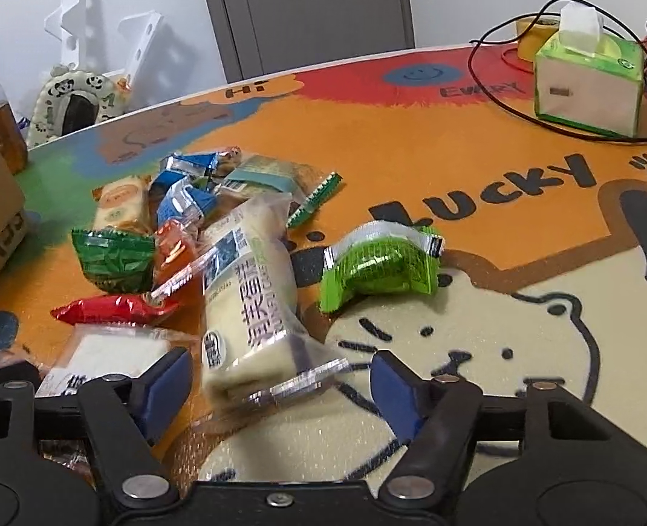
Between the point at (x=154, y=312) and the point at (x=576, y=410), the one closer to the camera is the point at (x=576, y=410).
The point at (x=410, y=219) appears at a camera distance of 26.4 cm.
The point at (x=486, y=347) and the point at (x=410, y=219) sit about 10.4 cm from each other.
